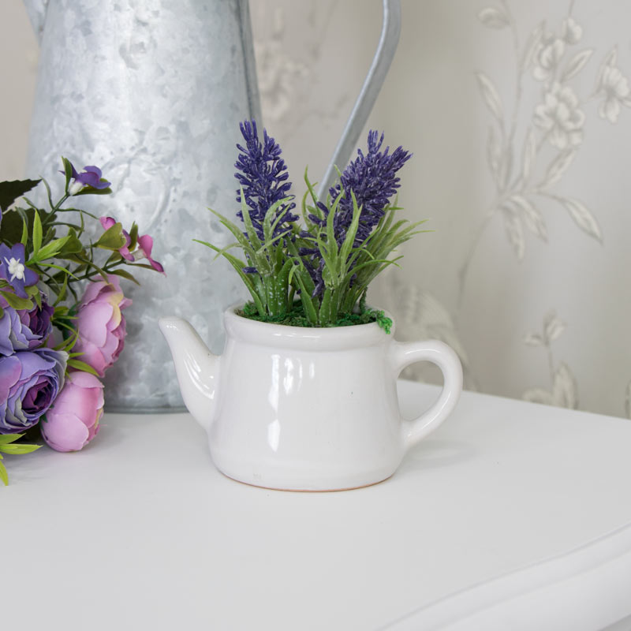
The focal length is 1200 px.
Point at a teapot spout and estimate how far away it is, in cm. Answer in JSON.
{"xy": [192, 368], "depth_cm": 59.0}
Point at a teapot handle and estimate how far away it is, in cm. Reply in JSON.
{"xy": [448, 387], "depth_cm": 58.8}
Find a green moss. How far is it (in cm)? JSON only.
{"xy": [303, 319], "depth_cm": 57.1}
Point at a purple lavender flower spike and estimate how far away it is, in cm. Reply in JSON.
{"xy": [263, 179], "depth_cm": 55.3}
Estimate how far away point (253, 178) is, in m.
0.555
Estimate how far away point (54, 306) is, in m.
0.598
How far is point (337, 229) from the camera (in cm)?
55.8
